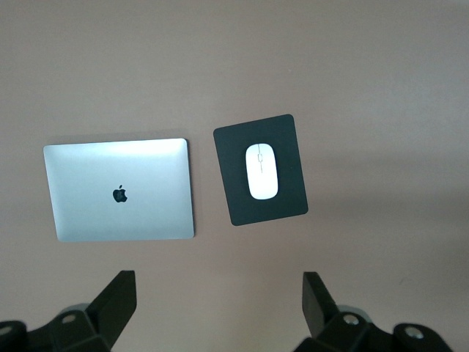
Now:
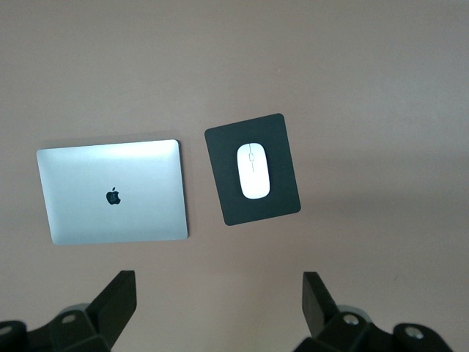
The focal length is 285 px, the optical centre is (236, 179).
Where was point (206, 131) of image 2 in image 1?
[215, 130]
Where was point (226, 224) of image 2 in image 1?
[233, 224]
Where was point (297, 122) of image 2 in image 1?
[307, 124]
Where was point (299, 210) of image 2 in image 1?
[306, 211]
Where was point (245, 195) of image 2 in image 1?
[252, 196]
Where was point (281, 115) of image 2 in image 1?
[291, 116]
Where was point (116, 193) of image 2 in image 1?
[122, 191]
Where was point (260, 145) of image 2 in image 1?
[269, 146]
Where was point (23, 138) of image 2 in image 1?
[29, 133]
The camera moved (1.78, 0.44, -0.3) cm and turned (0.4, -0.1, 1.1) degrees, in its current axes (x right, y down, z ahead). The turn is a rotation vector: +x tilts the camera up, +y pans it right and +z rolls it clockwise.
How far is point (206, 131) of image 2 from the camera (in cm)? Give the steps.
Same point in image 1: (215, 130)
Lens distortion: small
Without the rotation = (215, 130) rotated by (-0.4, 0.1, -1.1) degrees = (215, 132)
Parallax in x = 215 - 206 = 9 px, too small to triangulate
Estimated depth ≈ 58.1 cm
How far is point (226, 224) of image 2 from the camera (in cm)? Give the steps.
Same point in image 1: (233, 224)
Lens distortion: small
Without the rotation = (233, 224) rotated by (-0.4, 0.1, -1.1) degrees = (234, 226)
Parallax in x = 234 - 226 = 8 px, too small to triangulate
Estimated depth ≈ 60.9 cm
